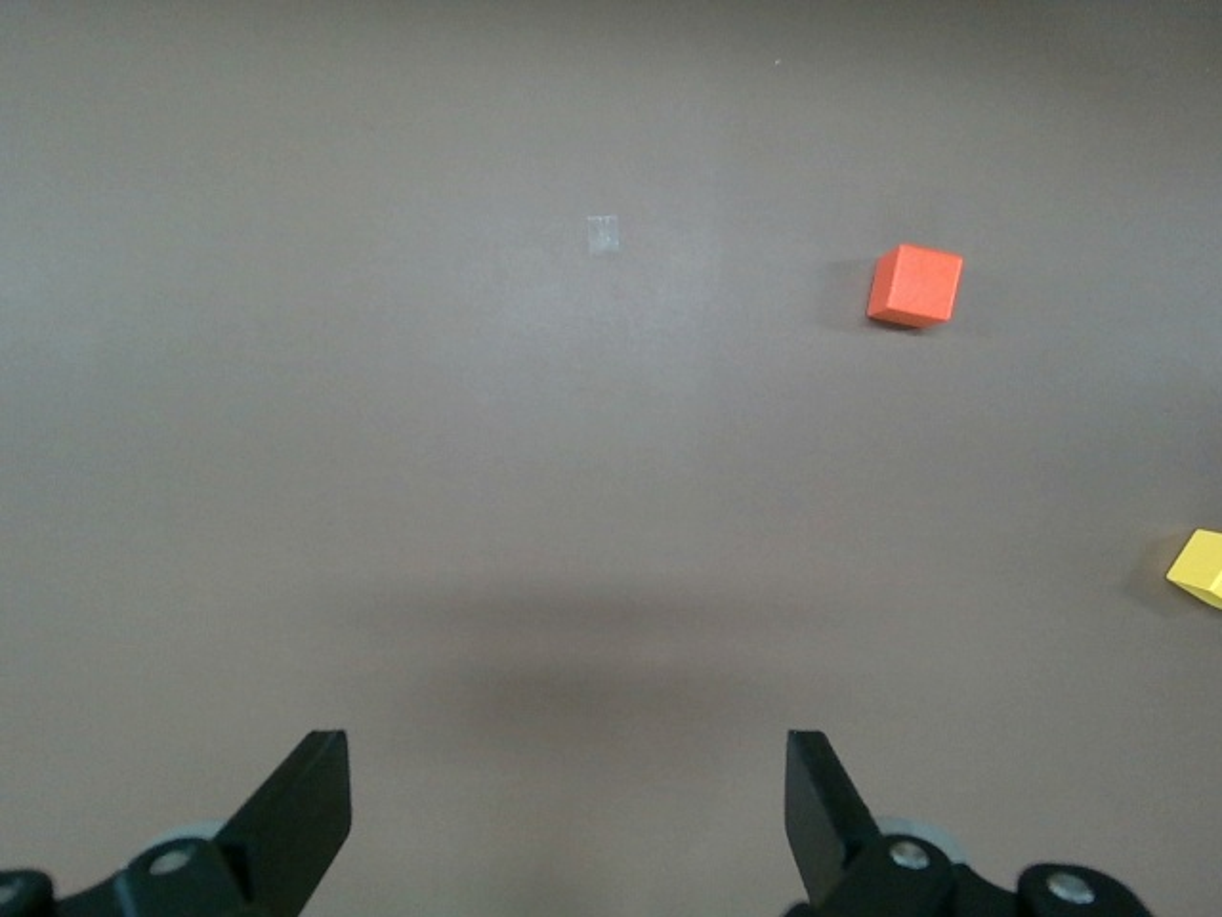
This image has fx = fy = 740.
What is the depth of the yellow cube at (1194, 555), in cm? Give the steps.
Actual size ≈ 5.2 cm
Endpoints: (1194, 533), (1194, 595)
Apparent size = 595 − 533 = 62 px
Depth = focal length × actual size / apparent size = 740 × 5.2 / 62 = 62.1 cm
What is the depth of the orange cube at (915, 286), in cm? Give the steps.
Actual size ≈ 6.0 cm
Endpoints: (876, 278), (956, 295)
Apparent size = √((956 − 876)² + (295 − 278)²) = 82 px
Depth = focal length × actual size / apparent size = 740 × 6.0 / 82 = 54.1 cm
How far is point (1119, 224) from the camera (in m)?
0.591
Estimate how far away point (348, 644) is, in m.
0.619
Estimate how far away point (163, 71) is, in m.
0.581
